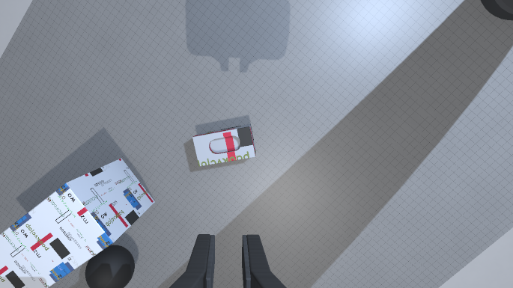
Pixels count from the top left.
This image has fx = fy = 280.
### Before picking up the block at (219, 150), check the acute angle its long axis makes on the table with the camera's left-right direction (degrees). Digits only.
11

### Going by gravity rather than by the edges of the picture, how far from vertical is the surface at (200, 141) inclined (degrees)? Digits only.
90

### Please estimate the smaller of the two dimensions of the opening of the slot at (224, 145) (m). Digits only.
0.02

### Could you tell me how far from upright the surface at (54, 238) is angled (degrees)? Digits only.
90

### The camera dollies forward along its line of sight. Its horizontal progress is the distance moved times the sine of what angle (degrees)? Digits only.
10

